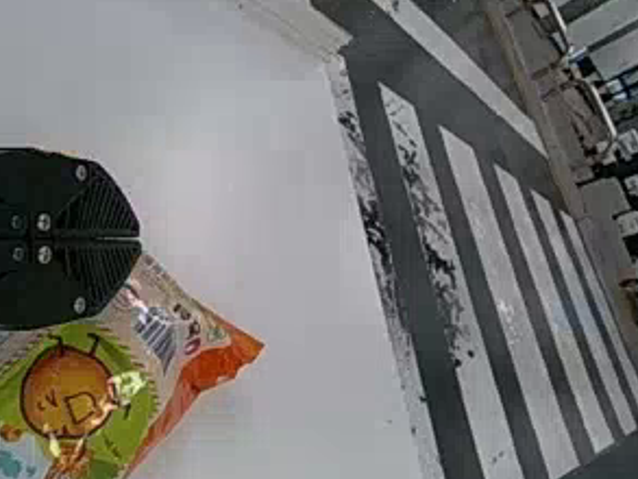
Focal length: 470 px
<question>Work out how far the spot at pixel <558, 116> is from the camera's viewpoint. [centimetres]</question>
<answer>About 713.6 cm.</answer>
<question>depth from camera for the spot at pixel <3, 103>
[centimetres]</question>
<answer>About 26.6 cm.</answer>
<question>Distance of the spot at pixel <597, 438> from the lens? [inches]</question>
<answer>About 134.8 in.</answer>
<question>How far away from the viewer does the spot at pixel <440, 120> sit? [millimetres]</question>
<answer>About 3412 mm.</answer>
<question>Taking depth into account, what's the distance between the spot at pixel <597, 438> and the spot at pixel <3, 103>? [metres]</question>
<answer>About 4.078 m.</answer>
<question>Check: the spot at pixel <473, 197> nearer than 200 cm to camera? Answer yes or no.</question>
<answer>No.</answer>
